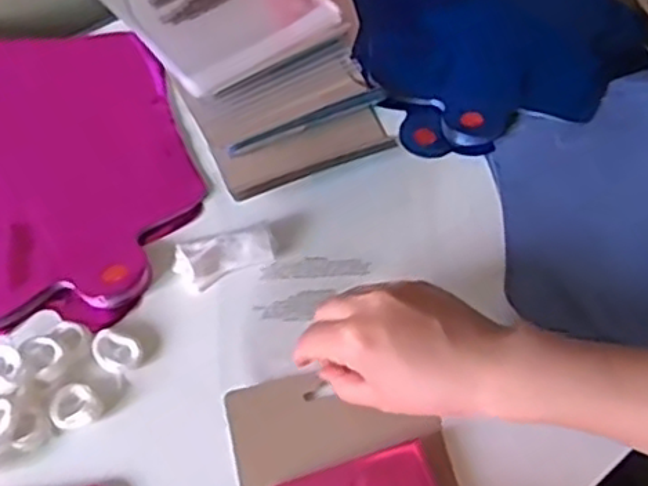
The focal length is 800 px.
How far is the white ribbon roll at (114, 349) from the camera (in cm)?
46.5
